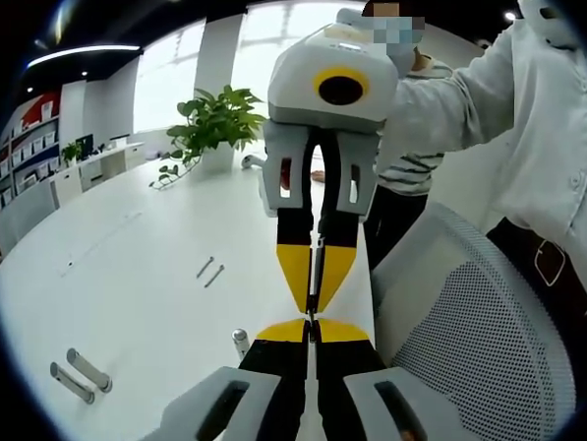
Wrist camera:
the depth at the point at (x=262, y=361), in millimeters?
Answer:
64 mm
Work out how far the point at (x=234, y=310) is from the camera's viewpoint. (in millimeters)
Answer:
247 mm
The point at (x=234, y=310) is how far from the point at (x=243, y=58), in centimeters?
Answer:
289.8 cm
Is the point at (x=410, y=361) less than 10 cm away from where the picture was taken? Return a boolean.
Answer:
false
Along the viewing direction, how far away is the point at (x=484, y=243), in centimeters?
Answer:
16.4 cm
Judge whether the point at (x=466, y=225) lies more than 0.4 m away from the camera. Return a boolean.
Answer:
false
